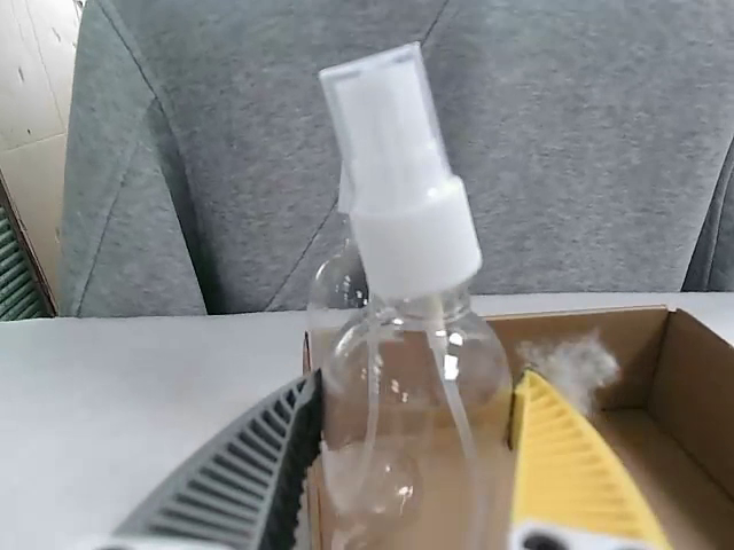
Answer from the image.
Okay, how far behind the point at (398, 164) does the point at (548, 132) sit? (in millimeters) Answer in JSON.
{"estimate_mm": 183}
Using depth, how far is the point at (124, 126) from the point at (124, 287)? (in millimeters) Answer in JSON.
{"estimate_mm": 93}
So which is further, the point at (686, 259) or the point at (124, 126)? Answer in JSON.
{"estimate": "point at (686, 259)"}
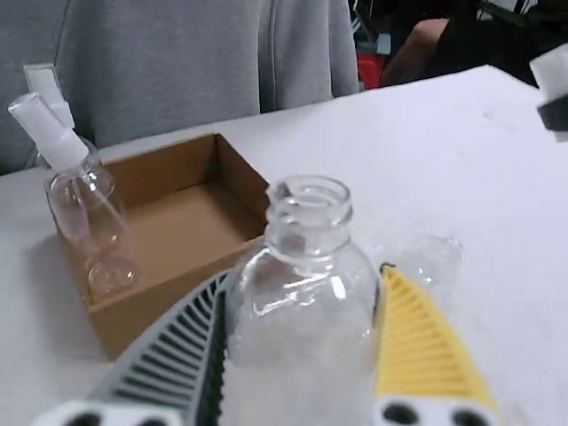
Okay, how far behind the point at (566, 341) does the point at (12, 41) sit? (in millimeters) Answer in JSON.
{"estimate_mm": 52}
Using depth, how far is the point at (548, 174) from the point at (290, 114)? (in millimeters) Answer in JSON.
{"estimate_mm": 353}
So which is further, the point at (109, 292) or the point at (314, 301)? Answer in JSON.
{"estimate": "point at (109, 292)"}
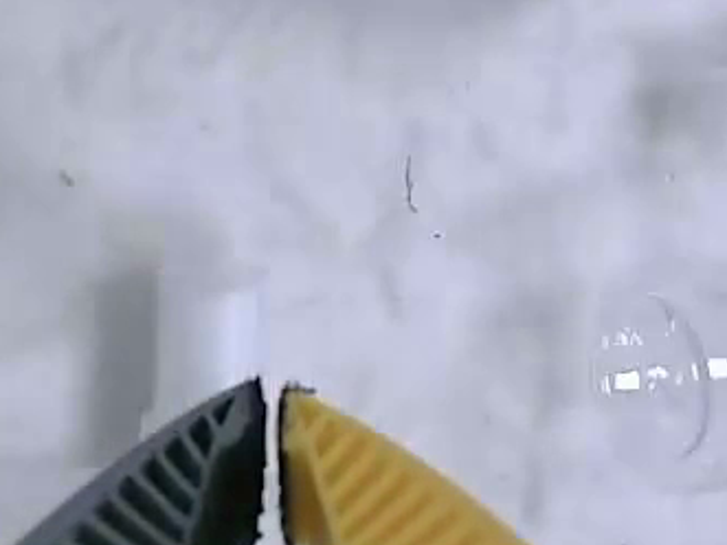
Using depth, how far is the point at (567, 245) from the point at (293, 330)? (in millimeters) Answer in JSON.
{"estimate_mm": 61}
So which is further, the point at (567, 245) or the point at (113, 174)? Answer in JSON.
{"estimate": "point at (567, 245)"}
